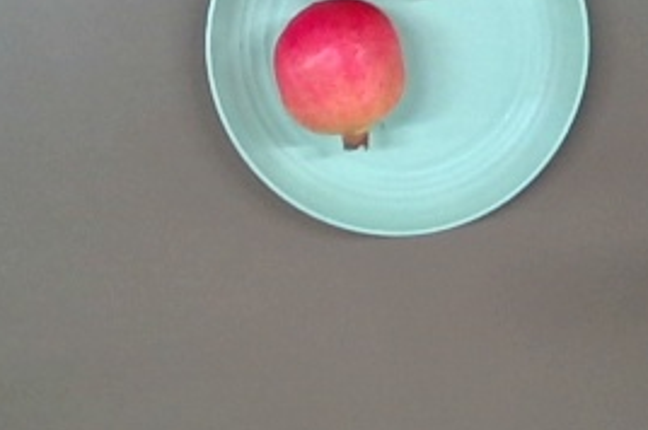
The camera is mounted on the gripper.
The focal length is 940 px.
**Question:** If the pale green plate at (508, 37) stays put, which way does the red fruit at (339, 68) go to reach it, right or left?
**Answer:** right

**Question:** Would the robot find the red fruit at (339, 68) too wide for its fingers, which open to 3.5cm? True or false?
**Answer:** true

